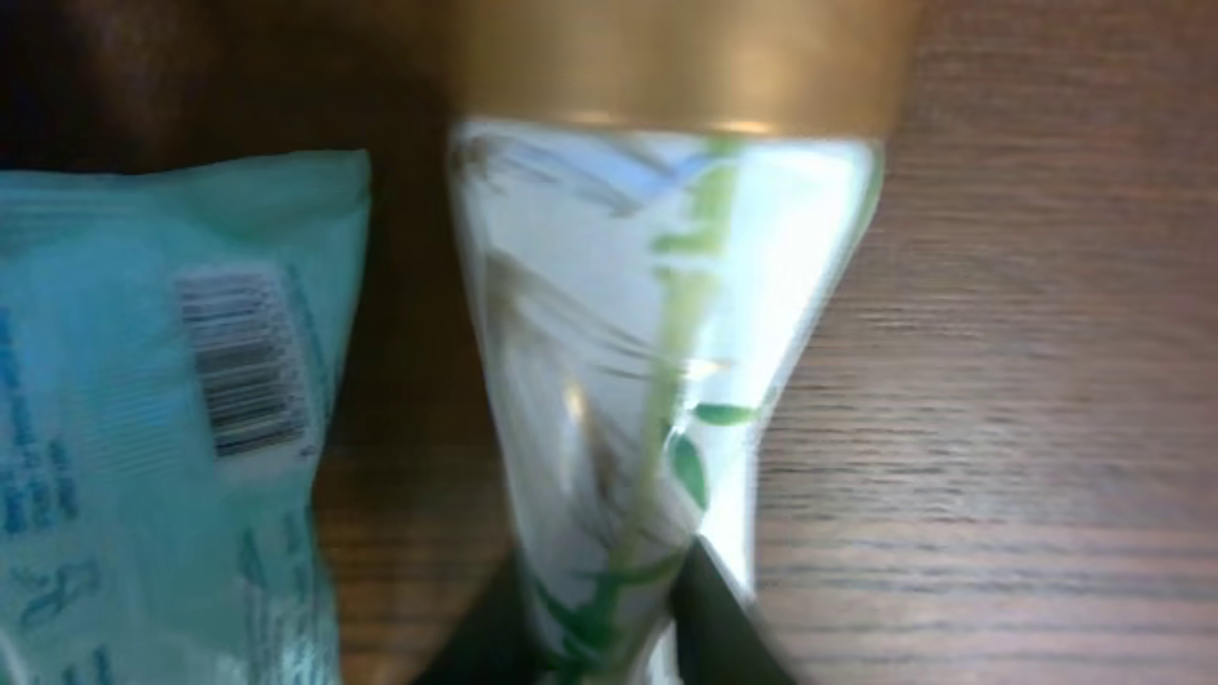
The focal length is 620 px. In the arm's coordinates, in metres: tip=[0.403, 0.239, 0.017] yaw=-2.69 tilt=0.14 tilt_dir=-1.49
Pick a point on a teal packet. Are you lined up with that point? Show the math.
Teal packet: pixel (179, 274)
Where the gripper would land: (602, 566)
Error right in the picture ≈ -0.052 m
Error up in the picture ≈ 0.046 m
Picture right, in the arm's axes = (cos(yaw), sin(yaw)) = (cos(-2.69), sin(-2.69)) = (-0.900, -0.436)
Picture up, in the arm's axes = (-sin(yaw), cos(yaw)) = (0.436, -0.900)
Move = error right * picture right + error up * picture up = -0.052 * (-0.900, -0.436) + 0.046 * (0.436, -0.900) = (0.067, -0.019) m
New position = tip + move = (0.403, 0.239) + (0.067, -0.019) = (0.470, 0.220) m
Distance to move = sqrt(0.067^2 + (-0.019)^2) = 0.070 m
Lined up (within 0.02 m)? 0.070 >= 0.02, so no
